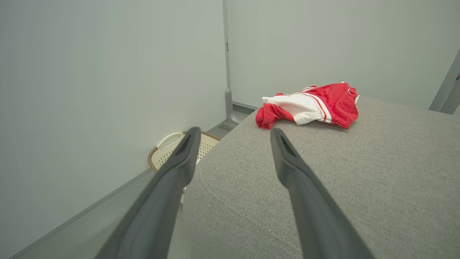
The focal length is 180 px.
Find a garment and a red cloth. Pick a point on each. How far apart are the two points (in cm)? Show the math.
Garment: pixel (325, 103), depth ≈ 35.3 cm
Red cloth: pixel (270, 113), depth ≈ 35.3 cm
Offset across the image ≈ 11.3 cm
Depth offset = 35.3 - 35.3 = 0.0 cm
Total distance = √(offset across the image² + depth offset²) = √(11.3² + 0.0²) = 11.3 cm
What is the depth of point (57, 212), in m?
0.473
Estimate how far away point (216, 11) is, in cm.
68.2
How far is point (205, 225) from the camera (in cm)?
25.7
